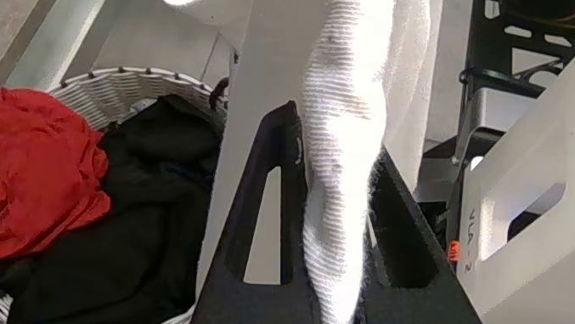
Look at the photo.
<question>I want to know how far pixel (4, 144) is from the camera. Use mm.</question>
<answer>Somewhere near 602 millimeters.</answer>
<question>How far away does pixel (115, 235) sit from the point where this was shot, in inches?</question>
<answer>24.2 inches from the camera.</answer>
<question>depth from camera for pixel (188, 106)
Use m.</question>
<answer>The depth is 0.677 meters.</answer>
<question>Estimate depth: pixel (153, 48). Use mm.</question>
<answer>I'd say 1110 millimeters.</answer>
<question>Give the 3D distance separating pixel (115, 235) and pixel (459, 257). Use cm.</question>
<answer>The distance is about 36.4 centimeters.</answer>
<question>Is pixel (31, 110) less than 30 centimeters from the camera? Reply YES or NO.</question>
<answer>NO</answer>
